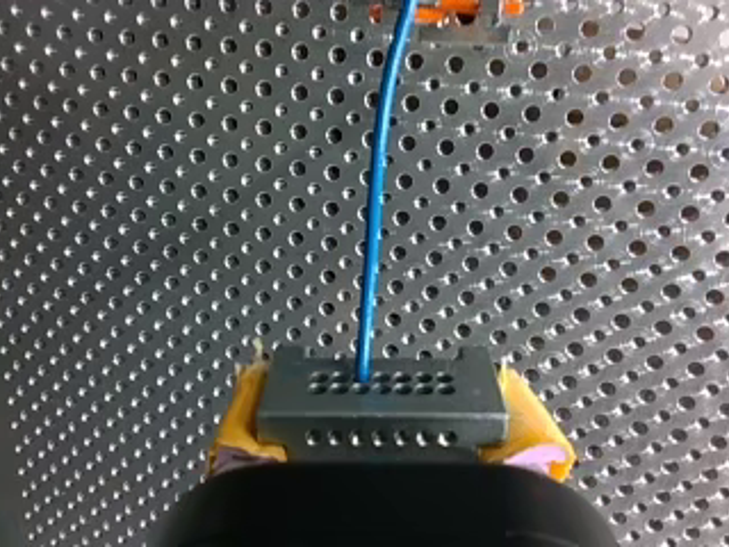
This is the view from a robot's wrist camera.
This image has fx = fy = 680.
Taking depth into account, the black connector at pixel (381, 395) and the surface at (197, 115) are 12.2 inches apart.
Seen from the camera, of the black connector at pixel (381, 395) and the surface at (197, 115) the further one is the surface at (197, 115).
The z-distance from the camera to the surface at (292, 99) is 14.4 inches.
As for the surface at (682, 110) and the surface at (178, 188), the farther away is the surface at (178, 188).
